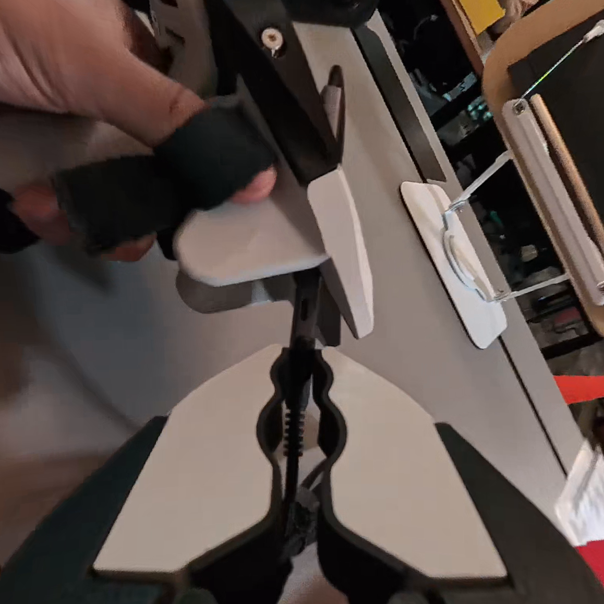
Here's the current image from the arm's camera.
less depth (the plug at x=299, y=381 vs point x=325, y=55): the plug at x=299, y=381
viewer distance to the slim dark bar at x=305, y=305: 14.4 cm
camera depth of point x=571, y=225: 41.1 cm
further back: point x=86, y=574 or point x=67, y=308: point x=67, y=308
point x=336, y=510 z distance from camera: 6.9 cm
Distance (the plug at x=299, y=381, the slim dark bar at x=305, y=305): 2.7 cm
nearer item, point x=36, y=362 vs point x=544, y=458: point x=36, y=362
